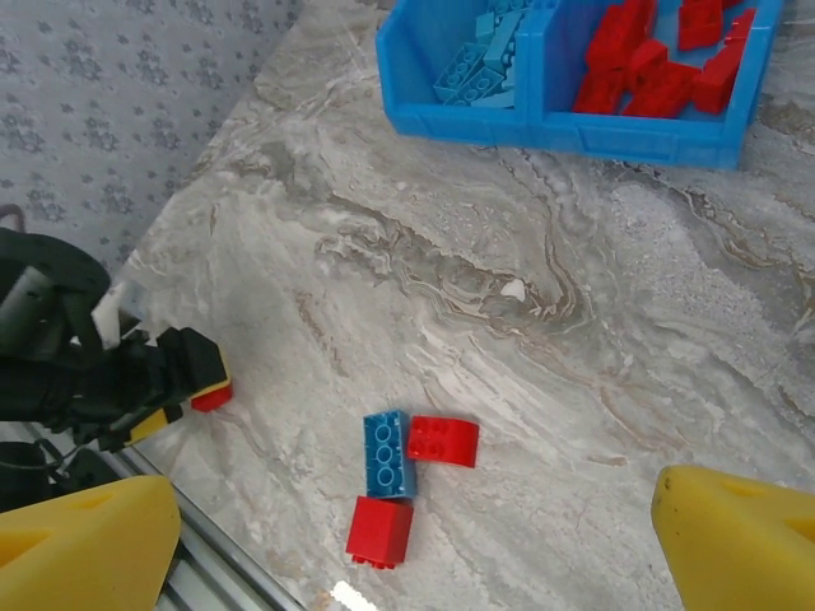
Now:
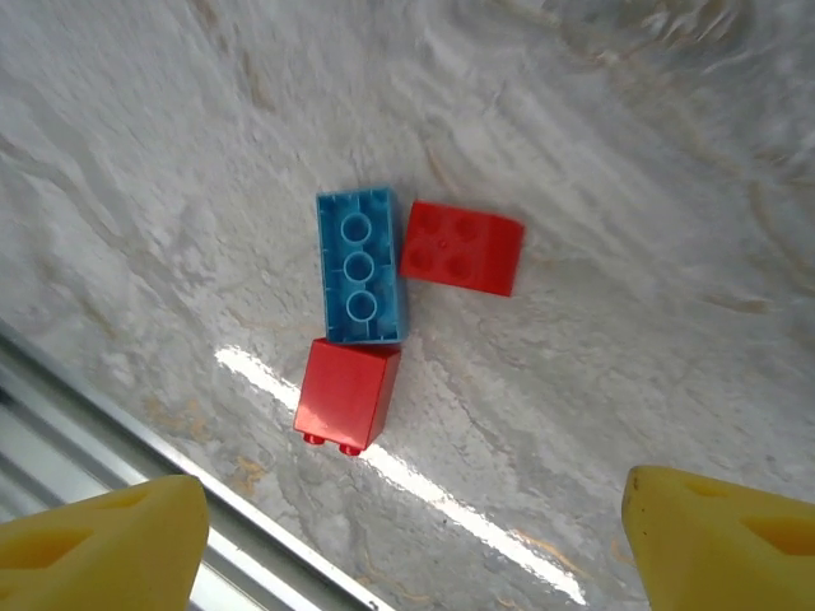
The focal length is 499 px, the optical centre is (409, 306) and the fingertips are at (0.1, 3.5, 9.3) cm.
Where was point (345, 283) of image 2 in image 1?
[378, 465]
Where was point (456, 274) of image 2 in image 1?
[437, 454]
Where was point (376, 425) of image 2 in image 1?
[395, 551]
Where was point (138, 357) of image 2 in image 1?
[266, 523]
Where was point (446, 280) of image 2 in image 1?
[431, 458]
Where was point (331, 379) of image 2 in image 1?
[368, 520]
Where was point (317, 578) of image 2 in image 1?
out of view
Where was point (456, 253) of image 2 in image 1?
[436, 442]
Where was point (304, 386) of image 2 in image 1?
[352, 525]
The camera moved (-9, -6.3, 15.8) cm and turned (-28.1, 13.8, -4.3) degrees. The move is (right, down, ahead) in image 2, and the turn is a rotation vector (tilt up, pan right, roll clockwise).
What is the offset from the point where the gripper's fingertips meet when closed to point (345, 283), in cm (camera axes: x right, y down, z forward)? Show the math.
Same point in image 1: (378, 465)
Lens distortion: small
With the camera's turn undone = (378, 465) rotated by (28.1, -13.8, 4.3) degrees = (251, 207)
Shift in x = 251 − 345 = -94 px
Pixels from centre = 251 − 409 = -158 px
Depth = (focal length × move right − pixels from centre × move ahead) / shift = (499 × (-9) − (-158) × 15.8) / (-94) = (-4491 − (-2496.4)) / (-94) = -1994.6 / (-94) = 21.2 cm
Right of the camera = (x − centre x) × depth / focal length = (345 − 409) × 21.2 / 499 = -2.7 cm
Down from the camera = (y − centre y) × depth / focal length = (283 − 306) × 21.2 / 499 = -1.0 cm
From the fingertips = (right, down, depth) − fingertips = (-2.7, -1.0, 21.2) − (0.1, 3.5, 9.3) = (-2.8, -4.5, 11.9) cm
Is that point where the fingertips would close? no
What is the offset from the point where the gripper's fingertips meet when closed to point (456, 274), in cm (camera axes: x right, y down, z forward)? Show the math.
Same point in image 1: (437, 454)
Lens distortion: small
With the camera's turn undone = (437, 454) rotated by (28.1, -13.8, 4.3) degrees = (312, 200)
Shift in x = 312 − 456 = -144 px
Pixels from centre = 312 − 409 = -97 px
Depth = (focal length × move right − pixels from centre × move ahead) / shift = (499 × (-9) − (-97) × 15.8) / (-144) = (-4491 − (-1532.6)) / (-144) = -2958.4 / (-144) = 20.5 cm
Right of the camera = (x − centre x) × depth / focal length = (456 − 409) × 20.5 / 499 = 1.9 cm
Down from the camera = (y − centre y) × depth / focal length = (274 − 306) × 20.5 / 499 = -1.3 cm
From the fingertips = (right, down, depth) − fingertips = (1.9, -1.3, 20.5) − (0.1, 3.5, 9.3) = (1.8, -4.8, 11.2) cm
Is that point where the fingertips would close? no
